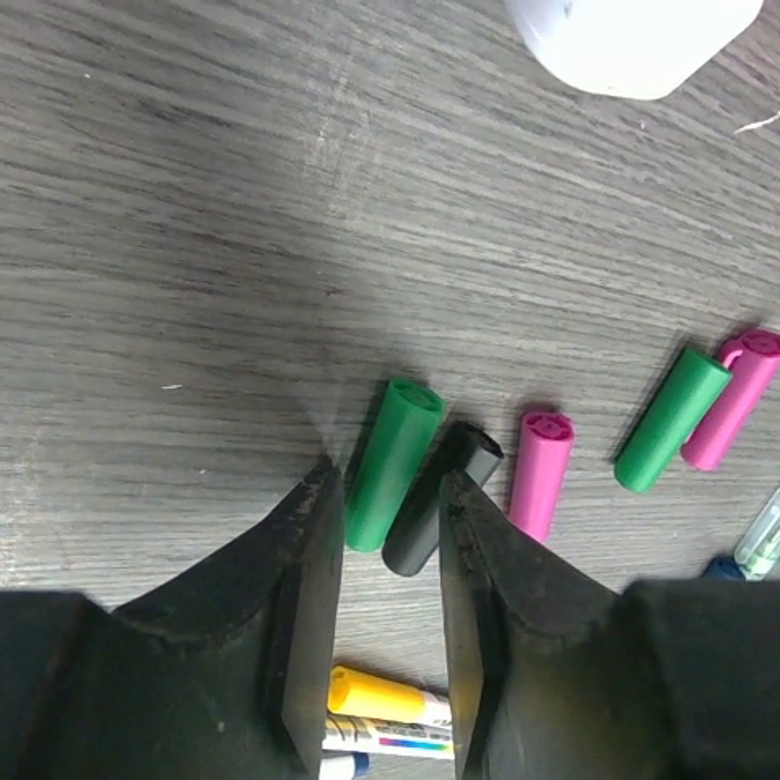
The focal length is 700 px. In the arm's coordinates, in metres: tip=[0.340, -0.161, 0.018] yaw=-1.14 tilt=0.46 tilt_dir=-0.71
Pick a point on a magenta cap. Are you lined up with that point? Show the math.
Magenta cap: pixel (754, 353)
Going straight down, the gripper lands at: (386, 478)
Gap right in the picture: about 0.095 m
Gap up in the picture: about 0.009 m
Picture right, in the arm's axes = (cos(yaw), sin(yaw)) = (cos(-1.14), sin(-1.14)) = (0.418, -0.909)
Picture up, in the arm's axes = (-sin(yaw), cos(yaw)) = (0.909, 0.418)
Move = gap right * picture right + gap up * picture up = 0.095 * (0.418, -0.909) + 0.009 * (0.909, 0.418) = (0.048, -0.083) m
Target = tip + move = (0.340, -0.161) + (0.048, -0.083) = (0.388, -0.244) m
Length of the move = sqrt(0.048^2 + (-0.083)^2) = 0.096 m
Lined up (within 0.02 m)? 0.096 >= 0.02, so no
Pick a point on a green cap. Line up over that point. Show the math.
Green cap: pixel (697, 381)
Going straight down, the gripper lands at: (386, 478)
Gap right in the picture: about 0.078 m
Gap up in the picture: about 0.006 m
Picture right, in the arm's axes = (cos(yaw), sin(yaw)) = (cos(-1.14), sin(-1.14)) = (0.418, -0.909)
Picture up, in the arm's axes = (-sin(yaw), cos(yaw)) = (0.909, 0.418)
Move = gap right * picture right + gap up * picture up = 0.078 * (0.418, -0.909) + 0.006 * (0.909, 0.418) = (0.038, -0.068) m
Target = tip + move = (0.340, -0.161) + (0.038, -0.068) = (0.378, -0.229) m
Length of the move = sqrt(0.038^2 + (-0.068)^2) = 0.078 m
Lined up before the move (within 0.02 m)? 0.078 >= 0.02, so no
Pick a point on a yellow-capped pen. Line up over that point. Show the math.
Yellow-capped pen: pixel (366, 697)
Going straight down, the gripper lands at: (386, 478)
Gap right in the picture: about -0.007 m
Gap up in the picture: about -0.088 m
Picture right, in the arm's axes = (cos(yaw), sin(yaw)) = (cos(-1.14), sin(-1.14)) = (0.418, -0.909)
Picture up, in the arm's axes = (-sin(yaw), cos(yaw)) = (0.909, 0.418)
Move = gap right * picture right + gap up * picture up = -0.007 * (0.418, -0.909) + (-0.088) * (0.909, 0.418) = (-0.083, -0.030) m
Target = tip + move = (0.340, -0.161) + (-0.083, -0.030) = (0.257, -0.191) m
Length of the move = sqrt((-0.083)^2 + (-0.030)^2) = 0.088 m
Lined up before the move (within 0.02 m)? 0.088 >= 0.02, so no
